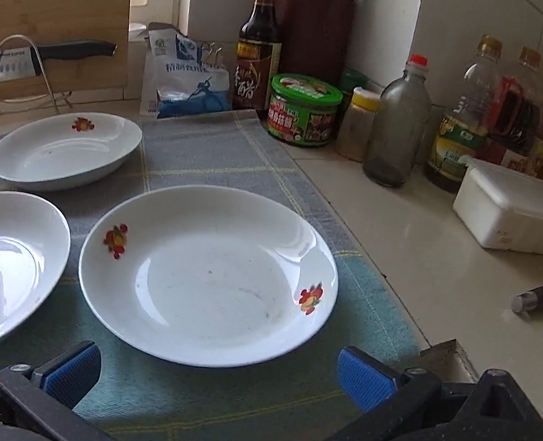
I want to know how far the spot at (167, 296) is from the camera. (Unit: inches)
Roughly 9.8 inches

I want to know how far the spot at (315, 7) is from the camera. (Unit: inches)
Roughly 19.9 inches

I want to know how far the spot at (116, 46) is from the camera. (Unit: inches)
Roughly 17.9 inches

